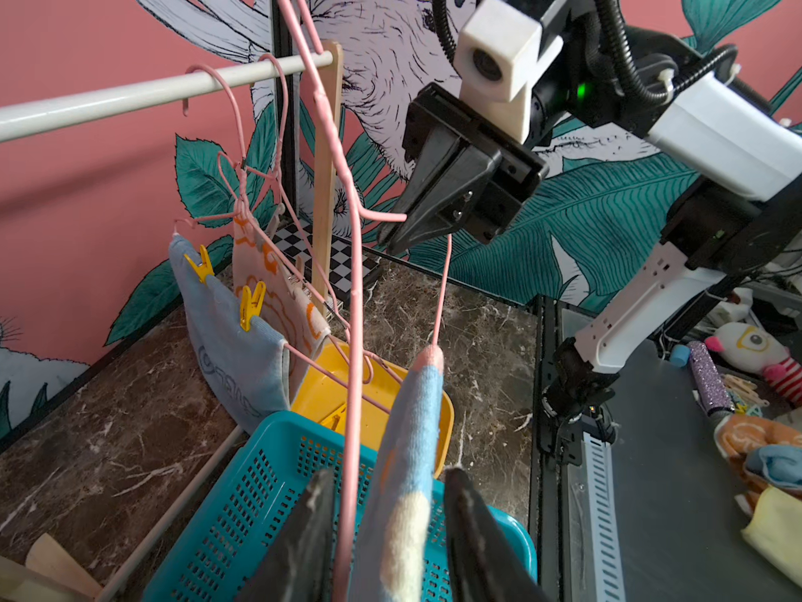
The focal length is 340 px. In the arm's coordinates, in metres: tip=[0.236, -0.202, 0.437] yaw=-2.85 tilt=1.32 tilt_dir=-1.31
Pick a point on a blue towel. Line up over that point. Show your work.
Blue towel: at (224, 344)
Where the gripper would land: (383, 490)
Offset right in the picture ≈ -0.181 m
Offset up in the picture ≈ 0.249 m
Picture right, in the arm's axes = (cos(yaw), sin(yaw)) = (cos(-2.85), sin(-2.85)) = (-0.958, -0.287)
Picture up, in the arm's axes = (-sin(yaw), cos(yaw)) = (0.287, -0.958)
Move = offset right × picture right + offset up × picture up = -0.181 × (-0.958, -0.287) + 0.249 × (0.287, -0.958) = (0.245, -0.187) m
New position = tip + move = (0.236, -0.202) + (0.245, -0.187) = (0.481, -0.389) m
Length of the move = √(0.245² + (-0.187)²) = 0.308 m
Lined up already (within 0.02 m)? 0.308 ≥ 0.02, so no
